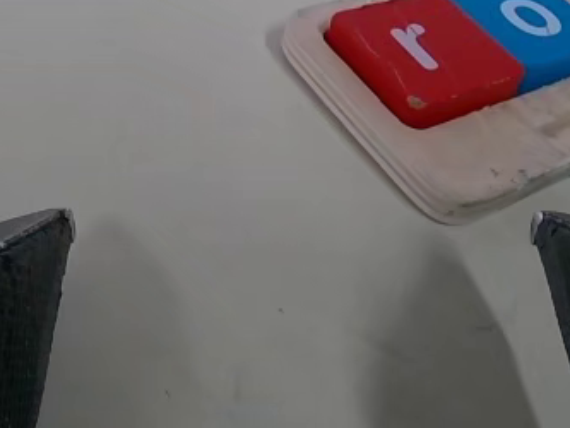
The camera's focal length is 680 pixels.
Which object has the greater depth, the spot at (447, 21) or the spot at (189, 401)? the spot at (447, 21)
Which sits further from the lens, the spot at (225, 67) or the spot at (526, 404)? the spot at (225, 67)
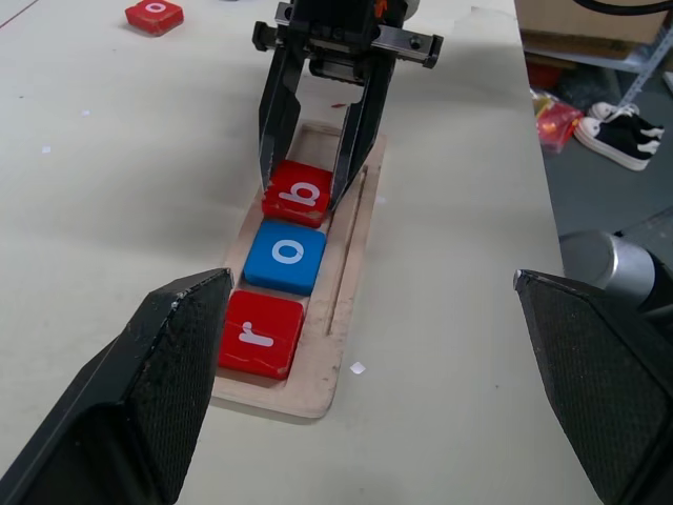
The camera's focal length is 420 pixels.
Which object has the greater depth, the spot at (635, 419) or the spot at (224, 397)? the spot at (224, 397)
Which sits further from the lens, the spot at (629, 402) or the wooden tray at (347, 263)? the wooden tray at (347, 263)
